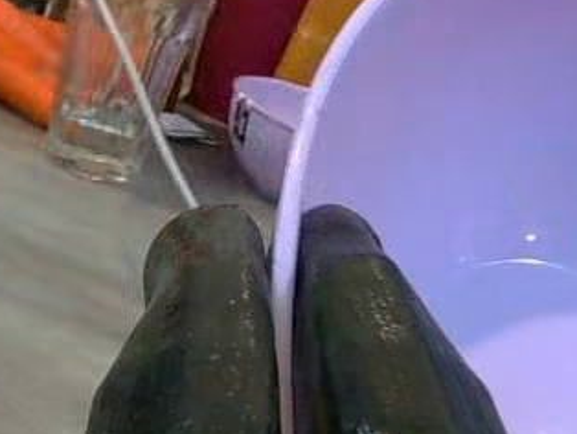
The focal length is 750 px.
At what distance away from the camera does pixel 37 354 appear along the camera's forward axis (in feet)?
0.874

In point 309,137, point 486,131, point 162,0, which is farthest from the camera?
point 162,0

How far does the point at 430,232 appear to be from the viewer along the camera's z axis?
13.5cm

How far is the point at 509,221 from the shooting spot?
14.5 centimetres

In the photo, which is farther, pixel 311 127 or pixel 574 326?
pixel 574 326

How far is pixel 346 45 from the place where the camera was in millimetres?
91

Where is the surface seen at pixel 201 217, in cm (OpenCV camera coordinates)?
(-1.0, 0.0, 8.6)

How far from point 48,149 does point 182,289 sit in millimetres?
404

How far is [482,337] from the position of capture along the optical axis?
0.139 metres

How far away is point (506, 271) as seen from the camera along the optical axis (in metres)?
0.147

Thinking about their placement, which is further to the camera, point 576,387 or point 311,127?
point 576,387

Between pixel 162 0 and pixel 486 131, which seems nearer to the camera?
pixel 486 131

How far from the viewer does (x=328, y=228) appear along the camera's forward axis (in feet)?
0.283

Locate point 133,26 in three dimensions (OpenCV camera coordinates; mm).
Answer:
(-85, -104, 398)

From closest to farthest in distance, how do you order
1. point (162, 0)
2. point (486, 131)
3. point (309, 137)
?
point (309, 137) < point (486, 131) < point (162, 0)

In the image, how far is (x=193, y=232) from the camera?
8.3 centimetres

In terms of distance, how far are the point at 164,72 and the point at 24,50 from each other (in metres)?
0.151

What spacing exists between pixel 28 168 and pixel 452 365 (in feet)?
1.286

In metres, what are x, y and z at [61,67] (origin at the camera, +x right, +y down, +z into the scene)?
(-0.135, -0.089, 0.428)

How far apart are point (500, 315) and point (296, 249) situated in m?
0.072

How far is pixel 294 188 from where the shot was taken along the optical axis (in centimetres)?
8.8

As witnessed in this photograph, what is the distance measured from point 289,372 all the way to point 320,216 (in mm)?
23

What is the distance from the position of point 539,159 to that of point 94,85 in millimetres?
329
